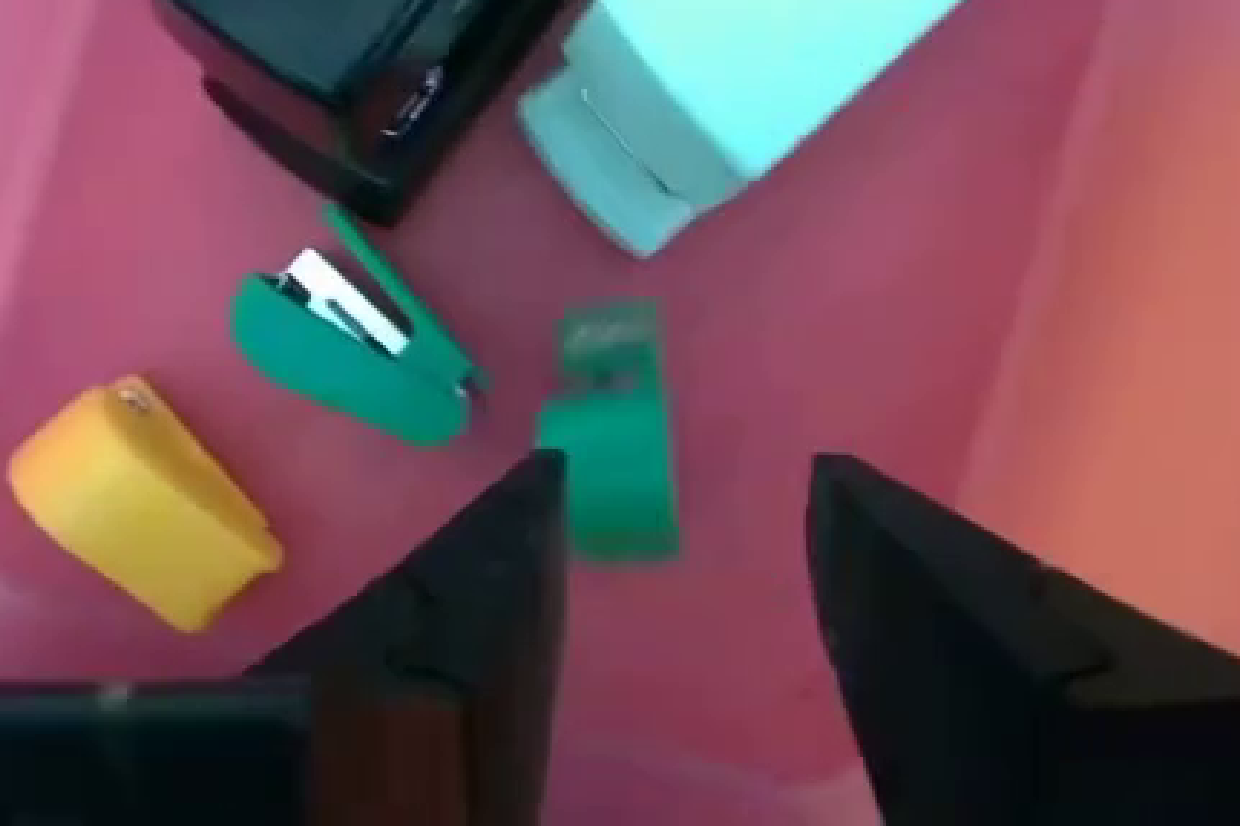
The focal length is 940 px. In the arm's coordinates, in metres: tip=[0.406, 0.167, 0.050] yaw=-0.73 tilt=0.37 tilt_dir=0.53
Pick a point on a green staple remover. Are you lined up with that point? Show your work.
Green staple remover: at (608, 436)
Going straight down, the gripper lands at: (657, 462)
Error right in the image ≈ -0.007 m
Error up in the image ≈ 0.003 m
Image right, in the arm's axes = (cos(yaw), sin(yaw)) = (cos(-0.73), sin(-0.73)) = (0.745, -0.667)
Image up, in the arm's axes = (-sin(yaw), cos(yaw)) = (0.667, 0.745)
Move = error right × image right + error up × image up = -0.007 × (0.745, -0.667) + 0.003 × (0.667, 0.745) = (-0.003, 0.007) m
New position = tip + move = (0.406, 0.167) + (-0.003, 0.007) = (0.403, 0.174) m
Distance to move = √((-0.003)² + 0.007²) = 0.008 m
Lined up (within 0.02 m)? 0.008 < 0.02, so yes
